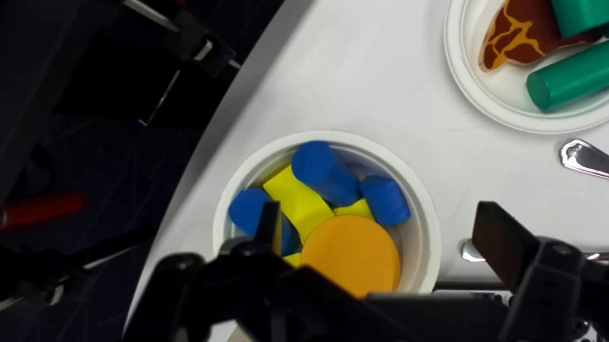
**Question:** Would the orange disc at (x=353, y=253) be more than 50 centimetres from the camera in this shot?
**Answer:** No.

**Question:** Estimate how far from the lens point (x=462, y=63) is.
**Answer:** ~26.6 centimetres.

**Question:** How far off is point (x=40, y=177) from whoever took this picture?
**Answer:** ~38.7 centimetres.

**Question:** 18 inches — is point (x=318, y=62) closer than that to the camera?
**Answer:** Yes.

